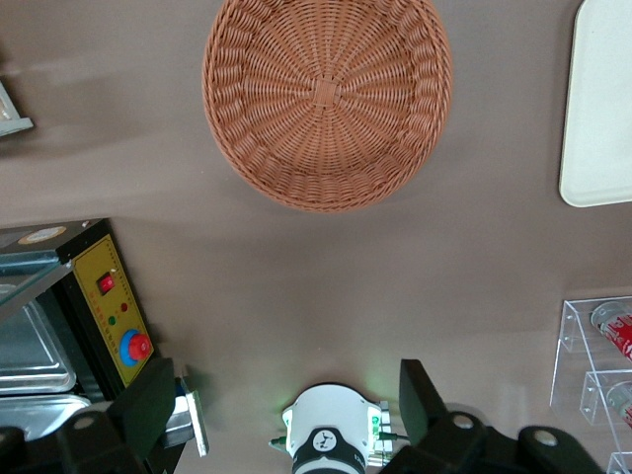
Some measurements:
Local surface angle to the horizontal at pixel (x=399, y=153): 55 degrees
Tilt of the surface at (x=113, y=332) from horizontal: 85 degrees
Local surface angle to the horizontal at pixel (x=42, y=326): 3 degrees
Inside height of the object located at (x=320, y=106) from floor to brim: 4.5 centimetres
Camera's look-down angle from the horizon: 65 degrees
